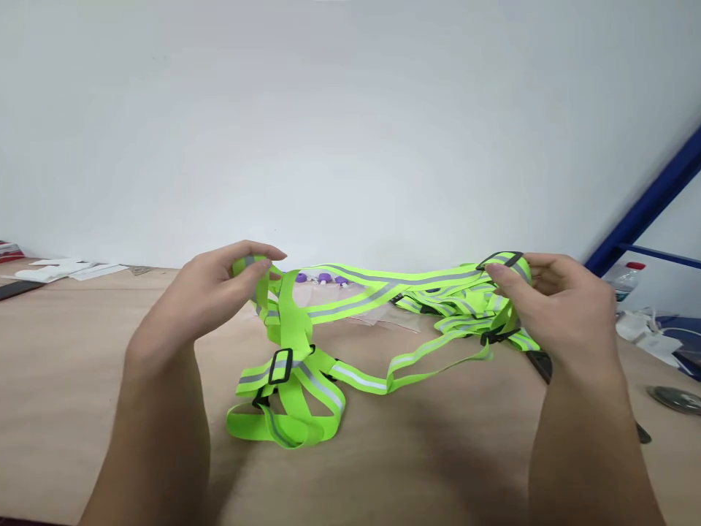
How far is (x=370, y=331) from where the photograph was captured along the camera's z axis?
1.649ft

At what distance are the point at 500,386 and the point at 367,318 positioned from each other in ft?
0.885

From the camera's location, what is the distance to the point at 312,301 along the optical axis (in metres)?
0.587

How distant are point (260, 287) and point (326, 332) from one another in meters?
0.303

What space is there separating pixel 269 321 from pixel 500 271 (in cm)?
26.3

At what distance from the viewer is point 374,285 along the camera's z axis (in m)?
0.324

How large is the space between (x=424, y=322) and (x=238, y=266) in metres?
0.490

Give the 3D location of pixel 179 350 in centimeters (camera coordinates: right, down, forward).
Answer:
(-12.8, 8.6, 16.0)

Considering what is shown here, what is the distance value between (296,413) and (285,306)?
0.201 meters

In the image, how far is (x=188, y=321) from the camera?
0.518ft

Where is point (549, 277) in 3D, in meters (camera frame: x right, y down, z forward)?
(0.196, 0.019, 0.242)

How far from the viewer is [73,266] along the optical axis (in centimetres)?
66.9

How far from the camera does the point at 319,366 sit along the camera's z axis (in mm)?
398

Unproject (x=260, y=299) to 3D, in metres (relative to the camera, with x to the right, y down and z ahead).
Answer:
(-0.105, 0.056, 0.255)

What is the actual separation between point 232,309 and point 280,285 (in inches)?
4.50

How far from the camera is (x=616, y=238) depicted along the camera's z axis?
2.177ft

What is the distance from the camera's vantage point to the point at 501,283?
0.223m

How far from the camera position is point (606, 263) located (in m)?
0.693
